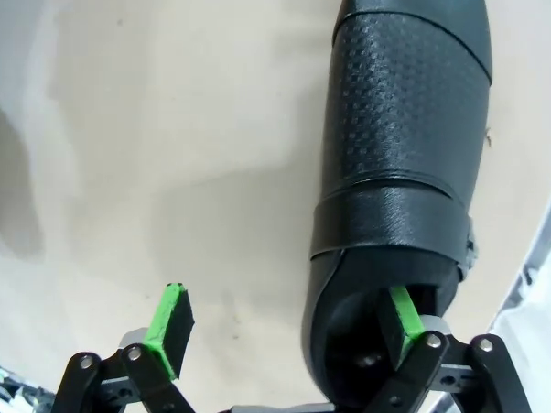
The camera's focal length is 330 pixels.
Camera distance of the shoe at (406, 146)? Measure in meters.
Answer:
It's 0.117 meters away.
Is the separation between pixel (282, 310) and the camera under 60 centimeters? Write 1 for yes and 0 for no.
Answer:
1
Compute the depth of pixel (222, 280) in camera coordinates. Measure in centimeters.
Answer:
I'd estimate 24.1 centimeters.
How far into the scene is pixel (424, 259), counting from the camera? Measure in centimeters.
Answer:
About 10.5 centimeters from the camera.
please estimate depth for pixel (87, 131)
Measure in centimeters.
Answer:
Pixel (87, 131) sits about 19.8 centimeters away.
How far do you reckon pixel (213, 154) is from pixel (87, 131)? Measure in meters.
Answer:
~0.093 meters
